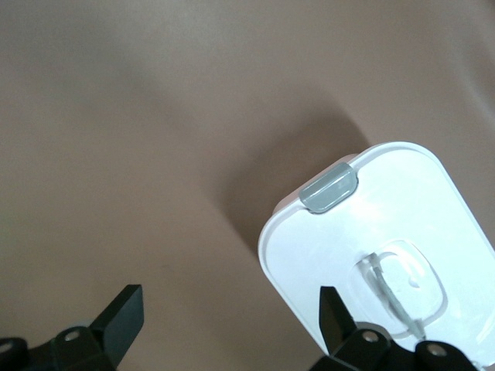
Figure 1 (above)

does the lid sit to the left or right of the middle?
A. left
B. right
B. right
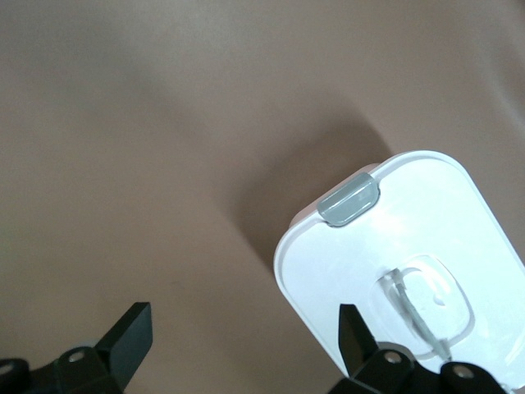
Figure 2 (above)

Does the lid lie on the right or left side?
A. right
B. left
A. right
